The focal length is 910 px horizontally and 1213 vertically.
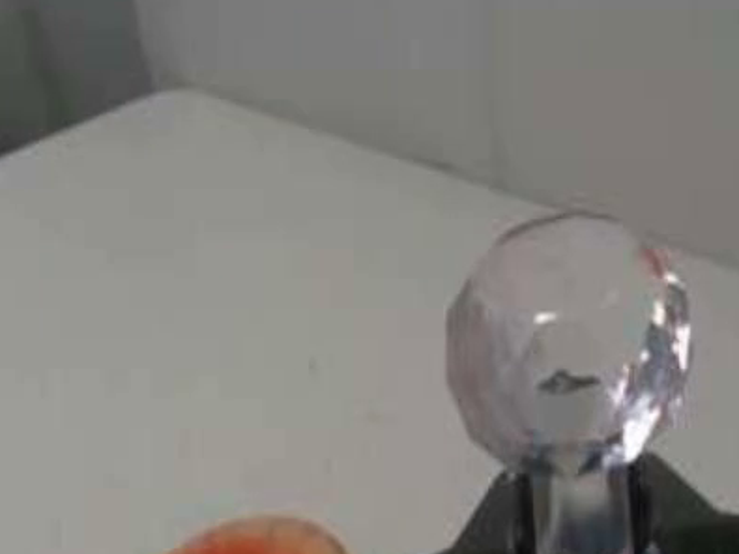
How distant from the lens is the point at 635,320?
0.338 ft

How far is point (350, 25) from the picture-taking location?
0.517 metres

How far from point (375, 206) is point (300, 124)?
120 mm

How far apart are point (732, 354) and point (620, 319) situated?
0.247 meters

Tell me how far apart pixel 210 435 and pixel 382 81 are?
0.715 ft

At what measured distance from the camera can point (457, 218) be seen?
44.7cm

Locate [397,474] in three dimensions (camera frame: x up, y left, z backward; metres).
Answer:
(-0.051, -0.010, -0.313)

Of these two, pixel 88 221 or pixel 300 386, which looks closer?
pixel 300 386

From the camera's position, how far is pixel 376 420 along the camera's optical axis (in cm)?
33.5

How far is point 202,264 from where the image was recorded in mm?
447

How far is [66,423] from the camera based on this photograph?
0.361 metres

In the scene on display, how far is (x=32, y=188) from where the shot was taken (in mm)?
557

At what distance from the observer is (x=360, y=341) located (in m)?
0.378

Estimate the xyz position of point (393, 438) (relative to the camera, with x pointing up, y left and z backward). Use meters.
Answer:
(-0.044, -0.010, -0.327)

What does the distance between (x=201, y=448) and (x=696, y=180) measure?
8.26 inches

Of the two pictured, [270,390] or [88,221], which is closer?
[270,390]
